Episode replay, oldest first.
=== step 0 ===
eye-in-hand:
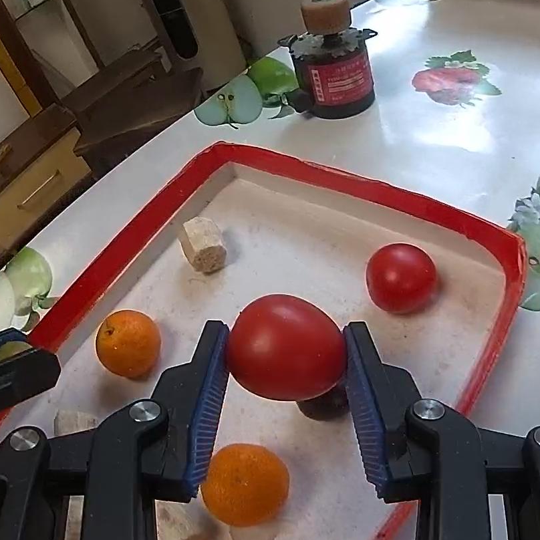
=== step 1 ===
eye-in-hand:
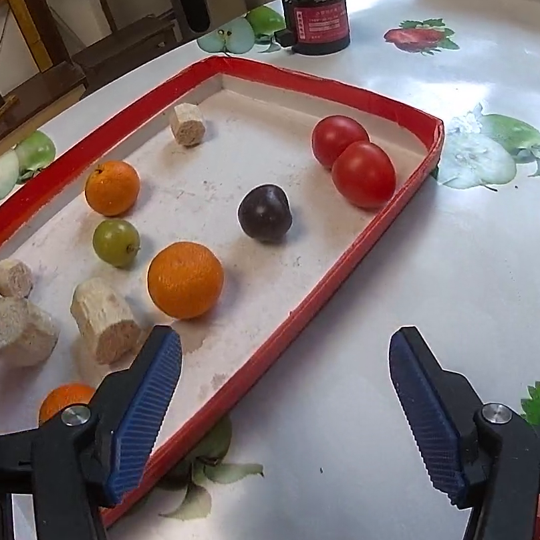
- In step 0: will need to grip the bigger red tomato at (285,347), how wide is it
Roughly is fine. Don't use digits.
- Thirty-three millimetres
